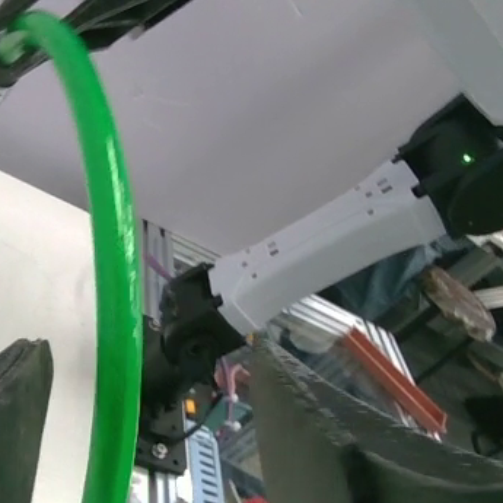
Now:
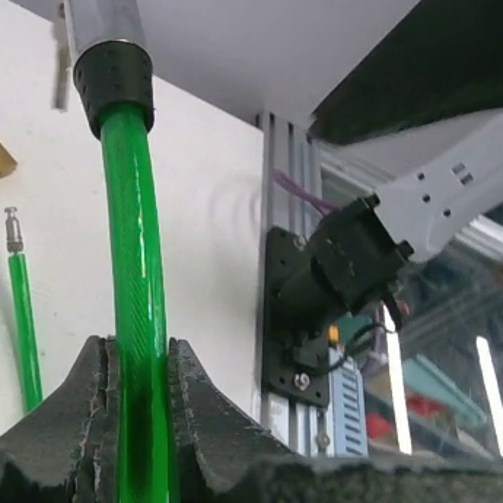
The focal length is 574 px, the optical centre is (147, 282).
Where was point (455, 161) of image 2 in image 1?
[266, 242]
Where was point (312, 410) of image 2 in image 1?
[171, 477]
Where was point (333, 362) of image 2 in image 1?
[186, 429]
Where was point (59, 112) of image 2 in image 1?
out of view
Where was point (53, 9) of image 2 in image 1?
out of view
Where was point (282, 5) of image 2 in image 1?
[127, 119]
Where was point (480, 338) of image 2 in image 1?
hidden
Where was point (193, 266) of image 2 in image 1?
[53, 348]
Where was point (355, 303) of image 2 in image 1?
[199, 372]
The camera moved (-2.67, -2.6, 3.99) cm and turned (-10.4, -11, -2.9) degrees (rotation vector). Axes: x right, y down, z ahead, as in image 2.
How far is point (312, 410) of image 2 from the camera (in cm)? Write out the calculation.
Same point in image 1: (171, 477)
Lens distortion: small
With the camera's turn undone = (171, 477) rotated by (10.4, 11, 2.9) degrees = (273, 373)
Parallax in x = 273 - 312 = -39 px
Pixels from centre = 273 - 147 = 126 px
Depth = (focal length × move right - pixels from centre × move ahead) / parallax = (574 × (-2.67) - 126 × 3.99) / (-39) = (-1532.58 - 502.74) / (-39) = -2035.32 / (-39) = 52.2 cm
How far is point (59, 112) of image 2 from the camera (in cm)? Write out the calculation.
Same point in image 1: out of view, so can't triangulate
Depth by eye ≈ 57.3 cm
